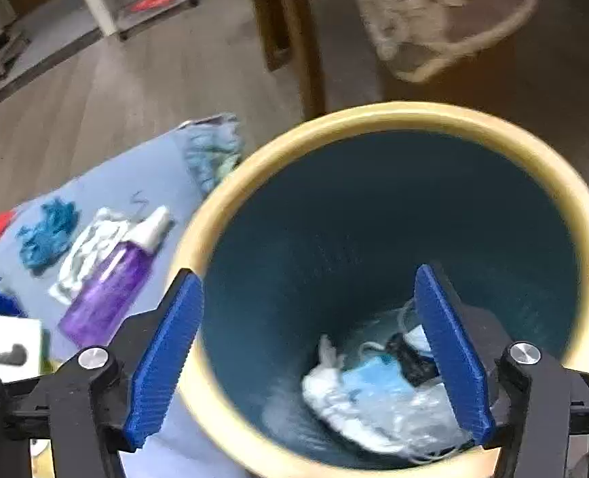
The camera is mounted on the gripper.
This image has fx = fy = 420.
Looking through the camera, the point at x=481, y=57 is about 0.262 m away.
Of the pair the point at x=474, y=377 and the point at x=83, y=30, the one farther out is the point at x=83, y=30.
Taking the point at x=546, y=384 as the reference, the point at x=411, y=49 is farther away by 0.195 m.
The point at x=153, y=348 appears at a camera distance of 0.087 m.
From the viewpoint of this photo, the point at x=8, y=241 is 0.395 m away.
